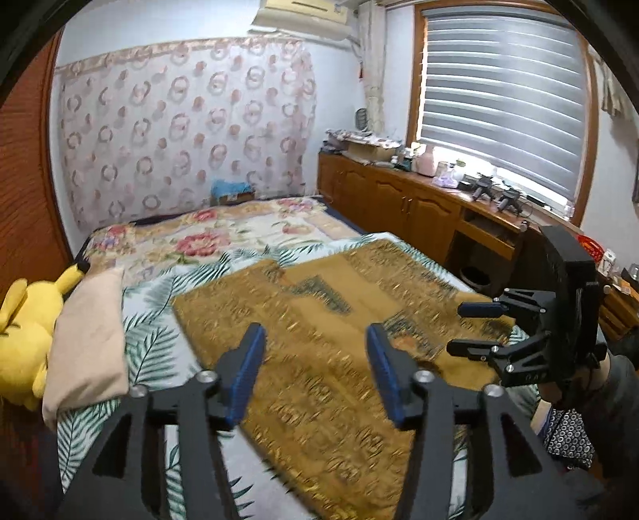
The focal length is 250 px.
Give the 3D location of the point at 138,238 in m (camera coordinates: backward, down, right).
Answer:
(-1.003, -0.140, -0.910)

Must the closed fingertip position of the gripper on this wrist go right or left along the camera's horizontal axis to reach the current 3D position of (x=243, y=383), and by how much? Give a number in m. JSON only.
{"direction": "left", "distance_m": 0.027}

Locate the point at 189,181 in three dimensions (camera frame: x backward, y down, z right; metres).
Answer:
(-1.720, -0.691, -1.045)

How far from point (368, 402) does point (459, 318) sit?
204 mm

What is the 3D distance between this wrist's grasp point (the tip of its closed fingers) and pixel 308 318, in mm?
174

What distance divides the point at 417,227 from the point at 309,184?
1246mm

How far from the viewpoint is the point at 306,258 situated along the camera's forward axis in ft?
1.493

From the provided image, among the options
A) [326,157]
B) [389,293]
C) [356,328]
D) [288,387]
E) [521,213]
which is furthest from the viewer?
[326,157]

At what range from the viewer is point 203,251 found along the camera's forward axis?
0.964 metres

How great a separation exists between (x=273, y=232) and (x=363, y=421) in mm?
1051

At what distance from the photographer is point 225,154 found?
1778mm

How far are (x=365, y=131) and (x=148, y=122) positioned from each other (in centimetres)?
192.8

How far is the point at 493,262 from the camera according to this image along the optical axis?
1353mm

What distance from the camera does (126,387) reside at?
0.617 feet

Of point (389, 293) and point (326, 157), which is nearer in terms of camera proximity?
point (389, 293)

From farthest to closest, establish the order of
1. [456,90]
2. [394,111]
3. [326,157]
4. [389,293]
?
[326,157]
[394,111]
[456,90]
[389,293]

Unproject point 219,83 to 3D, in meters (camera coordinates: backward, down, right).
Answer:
(-1.428, -1.441, -0.775)

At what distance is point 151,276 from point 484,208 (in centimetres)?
160.8

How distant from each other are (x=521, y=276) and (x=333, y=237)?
33.74 inches

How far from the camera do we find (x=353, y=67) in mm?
1853

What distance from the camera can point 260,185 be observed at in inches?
80.94

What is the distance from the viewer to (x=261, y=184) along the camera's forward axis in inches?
80.79

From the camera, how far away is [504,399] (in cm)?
5.7

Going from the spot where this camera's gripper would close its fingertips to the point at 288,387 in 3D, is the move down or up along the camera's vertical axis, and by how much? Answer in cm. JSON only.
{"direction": "down", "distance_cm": 8.4}

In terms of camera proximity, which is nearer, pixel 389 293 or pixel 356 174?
pixel 389 293

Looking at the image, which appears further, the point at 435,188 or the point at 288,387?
the point at 435,188

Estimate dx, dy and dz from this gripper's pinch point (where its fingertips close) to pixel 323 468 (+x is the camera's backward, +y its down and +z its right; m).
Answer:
(-0.020, 0.130, 0.005)
